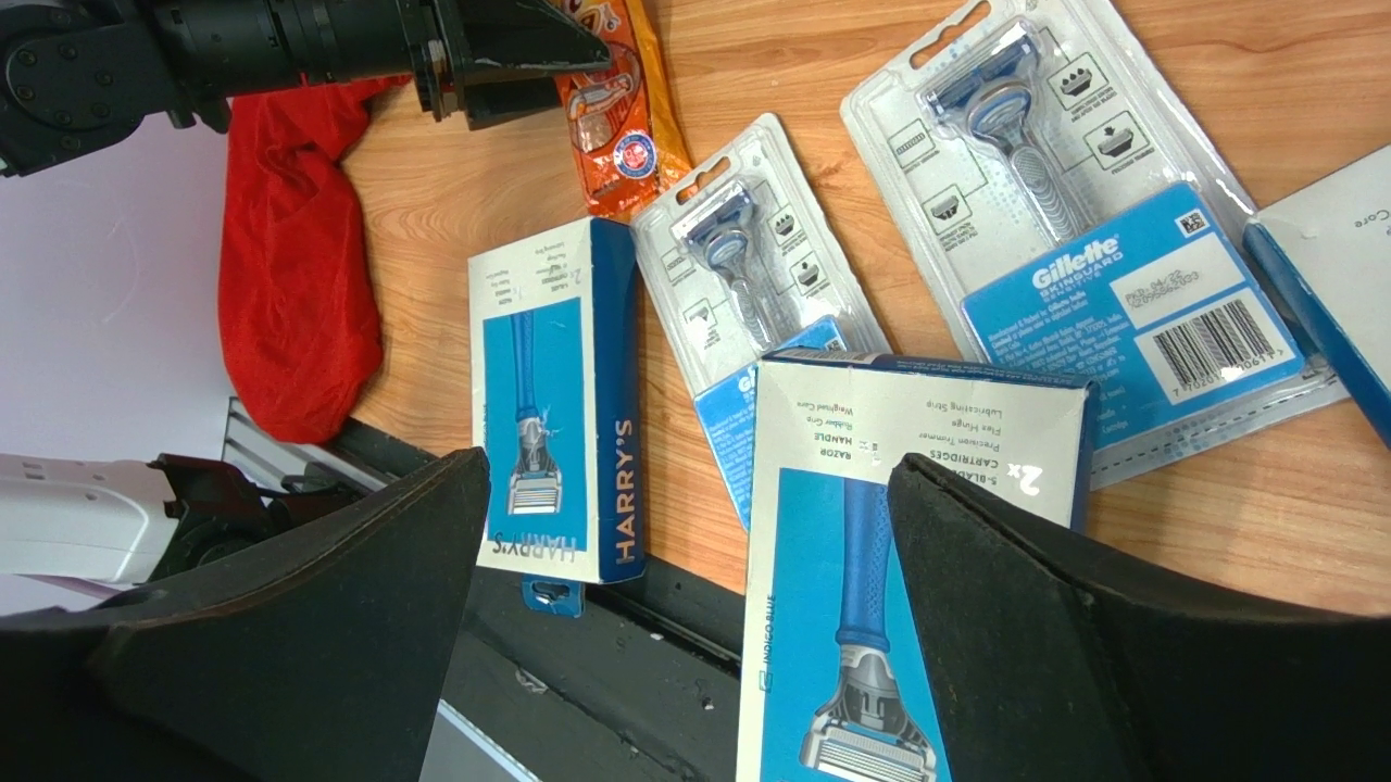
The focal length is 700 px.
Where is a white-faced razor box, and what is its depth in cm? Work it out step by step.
Location: (552, 284)
Edges: (551, 230), (561, 579)
Size in pixels = √((561 - 551)² + (579 - 230)²) = 349 px
Real size ≈ 18.7 cm
Depth = focal length · real size / size in pixels = 700 · 18.7 / 349 = 37.5 cm
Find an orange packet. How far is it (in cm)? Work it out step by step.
Location: (615, 101)
Edges: (567, 117), (669, 89)
Size in pixels = √((669 - 567)² + (117 - 89)²) = 106 px
Real size ≈ 5.9 cm
Depth = focal length · real size / size in pixels = 700 · 5.9 / 106 = 39.0 cm
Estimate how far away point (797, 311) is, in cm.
32.6
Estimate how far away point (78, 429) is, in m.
0.652
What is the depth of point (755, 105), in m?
0.351
